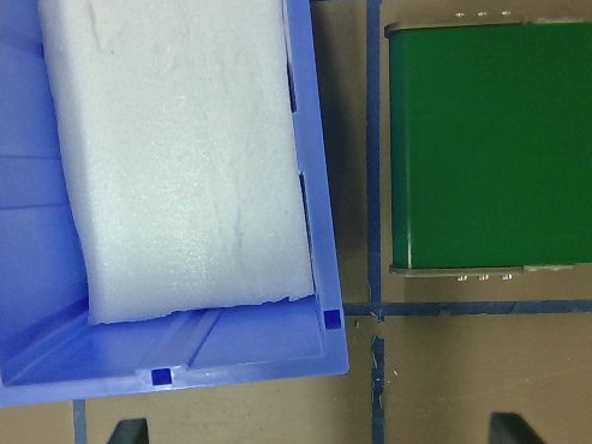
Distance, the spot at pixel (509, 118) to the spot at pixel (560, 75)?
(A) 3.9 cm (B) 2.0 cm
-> A
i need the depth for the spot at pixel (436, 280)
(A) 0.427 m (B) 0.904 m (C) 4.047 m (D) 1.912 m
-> A
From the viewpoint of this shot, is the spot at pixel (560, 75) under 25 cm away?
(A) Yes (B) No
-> B
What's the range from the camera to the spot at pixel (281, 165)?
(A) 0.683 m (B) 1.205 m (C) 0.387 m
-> C
